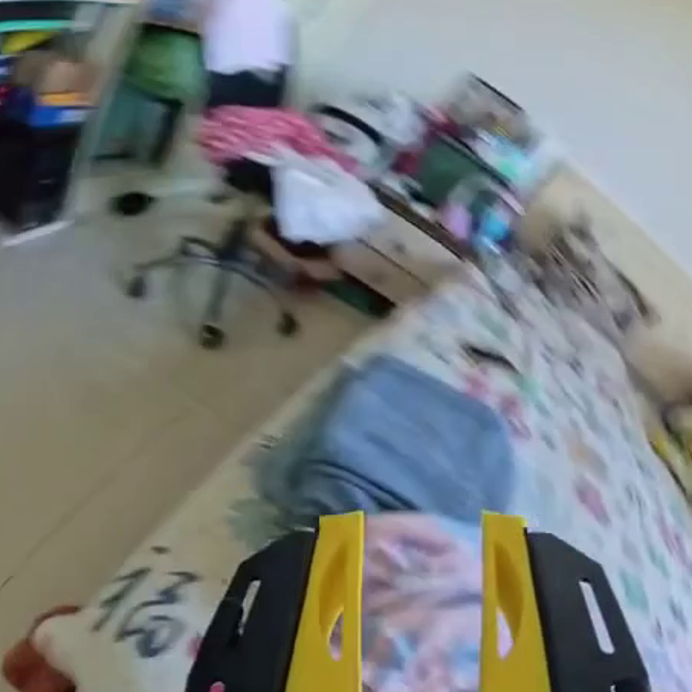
Query: So how far away from us is the point at (193, 197) in this picture in metres?
Result: 2.35 metres
Query: What's the z-distance of the blue-grey garment at (402, 437) from the camera in metres?
Result: 0.46 metres
Query: Check whether the distance from the camera to the office chair at (242, 216) is below 0.7 metres. Write 1 for yes and 0 for no.
Result: 0
